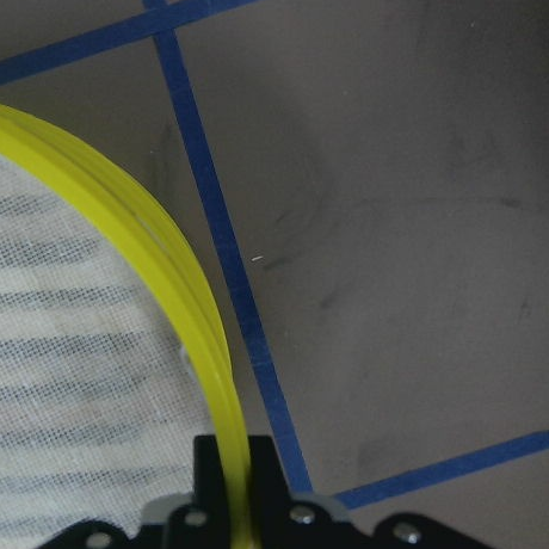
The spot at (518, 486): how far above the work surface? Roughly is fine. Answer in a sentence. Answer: Measured up from the work surface, the spot at (518, 486) is at 0cm.
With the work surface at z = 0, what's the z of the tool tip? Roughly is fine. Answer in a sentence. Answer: The fingertips are 10cm off the work surface.
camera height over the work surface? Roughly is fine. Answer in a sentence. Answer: The lens's height over the work surface is 25cm.
